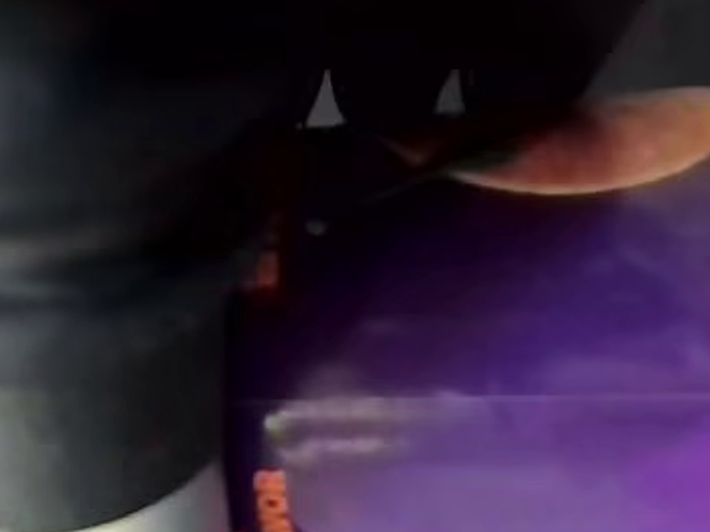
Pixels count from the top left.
Work out how far the surface at 551,196 is from the purple chips pack near 553,467. Report lengths in inches.
=> 1.3 inches
What is the true 3D distance from the surface at 196,288 to the surface at 417,459 in inches?
=> 1.3 inches
Between the surface at 427,367 and the surface at 349,390, how far is it in inches?
=> 0.4 inches
I want to know how far the purple chips pack near 553,467 is from the camera. Report lengths in inches.
=> 2.8 inches
Which one is farther, camera-wise: the surface at 551,196 or the surface at 196,288?
=> The surface at 551,196
Tell me the distance between the camera and the surface at 427,367. Report lengths in inches.
=> 2.8 inches
So how far is the surface at 139,504 from the surface at 531,482 in inches?
=> 1.7 inches
